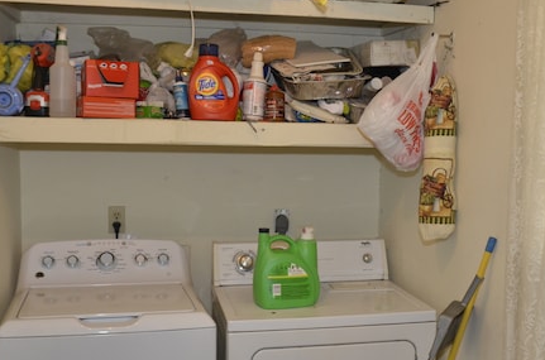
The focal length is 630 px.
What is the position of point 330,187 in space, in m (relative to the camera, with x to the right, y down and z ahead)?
(0.25, 0.03, 2.63)

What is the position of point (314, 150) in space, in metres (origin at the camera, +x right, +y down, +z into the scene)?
(0.17, -0.12, 2.58)

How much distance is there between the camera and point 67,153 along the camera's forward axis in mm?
2418

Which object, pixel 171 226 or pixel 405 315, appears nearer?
pixel 405 315

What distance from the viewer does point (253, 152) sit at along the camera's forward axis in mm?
2539

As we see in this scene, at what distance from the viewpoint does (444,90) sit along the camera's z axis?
192 centimetres

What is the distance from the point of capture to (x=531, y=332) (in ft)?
4.42

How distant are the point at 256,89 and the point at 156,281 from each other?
2.59ft

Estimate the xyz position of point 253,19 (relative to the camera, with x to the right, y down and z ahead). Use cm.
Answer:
(-7, -59, 234)

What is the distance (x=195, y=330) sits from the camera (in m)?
1.84

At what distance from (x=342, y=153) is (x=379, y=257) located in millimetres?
467

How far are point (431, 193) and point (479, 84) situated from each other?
36 cm

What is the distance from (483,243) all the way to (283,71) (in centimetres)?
87

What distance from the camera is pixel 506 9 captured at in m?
1.67

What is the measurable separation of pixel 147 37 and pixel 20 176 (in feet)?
2.31

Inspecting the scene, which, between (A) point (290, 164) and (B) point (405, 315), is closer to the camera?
(B) point (405, 315)

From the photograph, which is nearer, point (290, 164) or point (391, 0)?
point (391, 0)

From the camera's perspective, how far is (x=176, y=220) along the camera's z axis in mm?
2500

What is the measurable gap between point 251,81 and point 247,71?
0.61ft

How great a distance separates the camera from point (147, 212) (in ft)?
8.15

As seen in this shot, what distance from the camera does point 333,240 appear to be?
2452 mm
